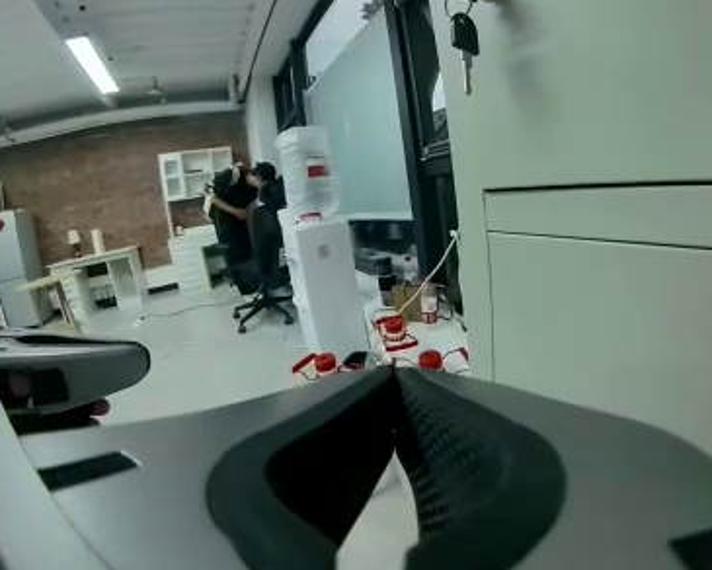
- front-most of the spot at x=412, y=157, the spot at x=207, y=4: The spot at x=412, y=157
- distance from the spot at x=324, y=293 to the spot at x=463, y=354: 852 millimetres
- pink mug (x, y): Pink mug not found
